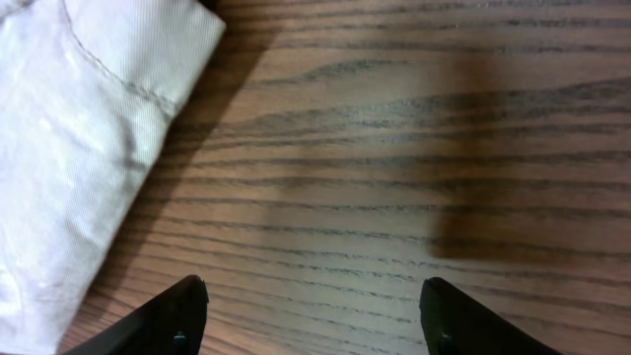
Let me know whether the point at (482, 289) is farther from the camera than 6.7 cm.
Yep.

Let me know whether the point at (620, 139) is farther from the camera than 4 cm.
Yep.

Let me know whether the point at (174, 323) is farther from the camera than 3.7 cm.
Yep.

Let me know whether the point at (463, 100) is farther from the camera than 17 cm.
Nope.

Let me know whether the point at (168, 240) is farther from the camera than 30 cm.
Nope.

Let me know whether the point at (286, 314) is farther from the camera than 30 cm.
Nope.

